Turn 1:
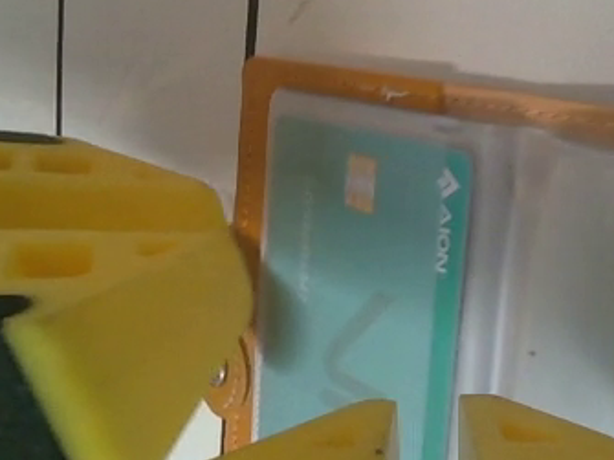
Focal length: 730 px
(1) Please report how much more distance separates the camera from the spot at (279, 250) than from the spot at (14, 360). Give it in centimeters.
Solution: around 8 cm
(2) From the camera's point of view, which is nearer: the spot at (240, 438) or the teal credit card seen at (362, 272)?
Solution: the teal credit card seen at (362, 272)
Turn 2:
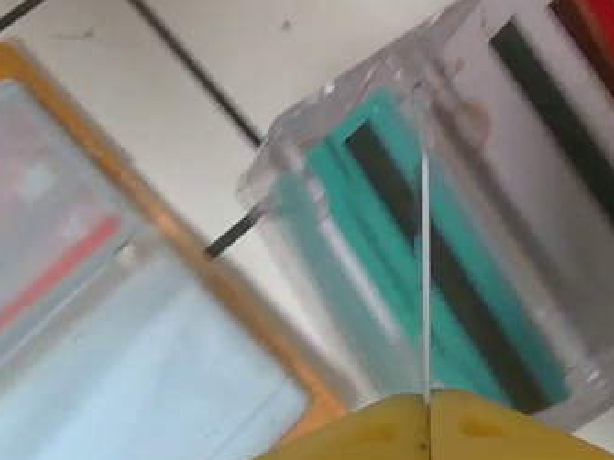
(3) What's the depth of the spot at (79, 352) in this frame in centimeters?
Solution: around 21 cm
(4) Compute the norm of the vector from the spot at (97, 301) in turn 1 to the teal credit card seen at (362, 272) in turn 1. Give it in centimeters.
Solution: around 6 cm
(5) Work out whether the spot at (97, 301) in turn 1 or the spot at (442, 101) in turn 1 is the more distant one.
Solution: the spot at (442, 101) in turn 1
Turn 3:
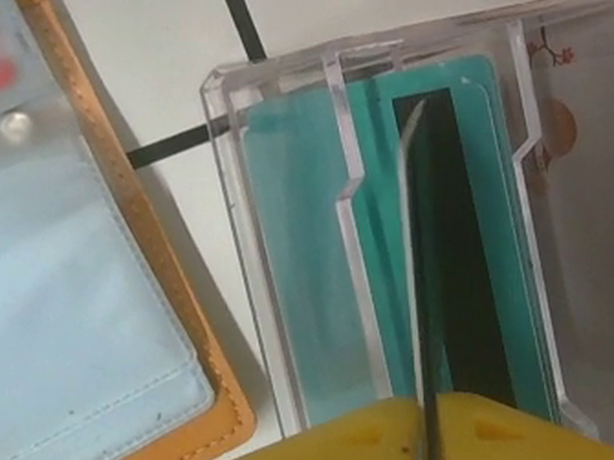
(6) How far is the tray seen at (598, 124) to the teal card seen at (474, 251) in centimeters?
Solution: around 4 cm
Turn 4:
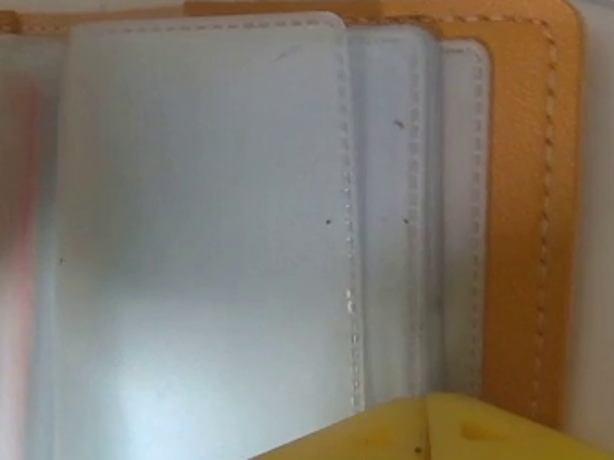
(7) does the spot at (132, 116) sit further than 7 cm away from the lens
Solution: yep
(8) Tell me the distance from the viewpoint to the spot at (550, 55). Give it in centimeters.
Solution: around 8 cm
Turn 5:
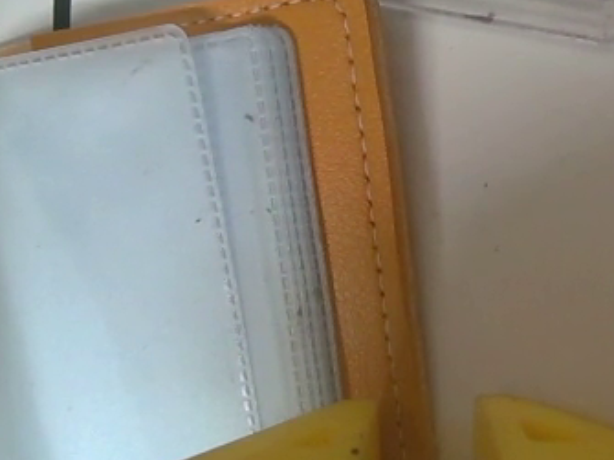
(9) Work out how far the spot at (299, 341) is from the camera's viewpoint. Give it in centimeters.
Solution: around 10 cm
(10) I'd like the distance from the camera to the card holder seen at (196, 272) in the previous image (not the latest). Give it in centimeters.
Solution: around 10 cm
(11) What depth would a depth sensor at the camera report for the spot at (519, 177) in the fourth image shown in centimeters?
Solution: around 9 cm
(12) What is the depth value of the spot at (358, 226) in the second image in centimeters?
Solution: around 20 cm
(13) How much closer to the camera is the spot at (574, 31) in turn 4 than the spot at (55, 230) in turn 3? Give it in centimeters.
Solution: 7 cm
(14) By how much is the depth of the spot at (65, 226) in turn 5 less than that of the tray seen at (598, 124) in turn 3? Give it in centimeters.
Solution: 3 cm
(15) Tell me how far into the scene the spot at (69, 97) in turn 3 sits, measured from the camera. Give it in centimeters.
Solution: around 15 cm
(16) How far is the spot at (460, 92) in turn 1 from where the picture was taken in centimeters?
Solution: around 13 cm
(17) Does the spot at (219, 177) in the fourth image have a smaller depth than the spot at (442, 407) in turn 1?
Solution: yep
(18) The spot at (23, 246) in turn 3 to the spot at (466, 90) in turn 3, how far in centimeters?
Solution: around 9 cm
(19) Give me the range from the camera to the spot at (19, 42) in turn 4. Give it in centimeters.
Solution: around 12 cm
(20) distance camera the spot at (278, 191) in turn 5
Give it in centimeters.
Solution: around 9 cm
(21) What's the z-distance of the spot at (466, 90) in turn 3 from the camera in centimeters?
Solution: around 13 cm
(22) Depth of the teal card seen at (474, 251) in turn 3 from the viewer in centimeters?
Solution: around 13 cm
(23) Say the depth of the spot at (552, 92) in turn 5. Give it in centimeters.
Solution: around 8 cm
